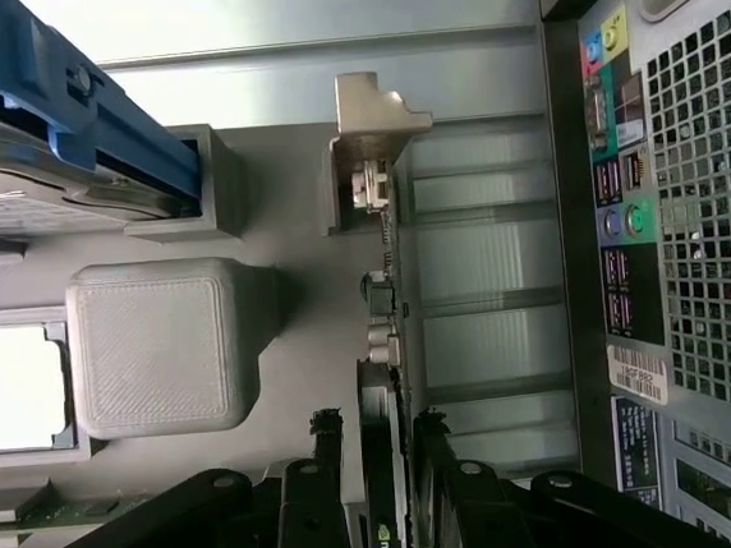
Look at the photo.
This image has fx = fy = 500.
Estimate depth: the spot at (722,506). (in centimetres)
18.3 centimetres
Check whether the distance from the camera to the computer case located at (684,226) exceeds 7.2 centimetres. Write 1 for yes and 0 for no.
1
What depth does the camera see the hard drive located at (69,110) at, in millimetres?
88 millimetres
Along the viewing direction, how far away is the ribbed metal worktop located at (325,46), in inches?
8.8 inches
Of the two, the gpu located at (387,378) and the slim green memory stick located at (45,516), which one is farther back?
the slim green memory stick
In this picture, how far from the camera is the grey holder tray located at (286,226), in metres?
0.219 metres
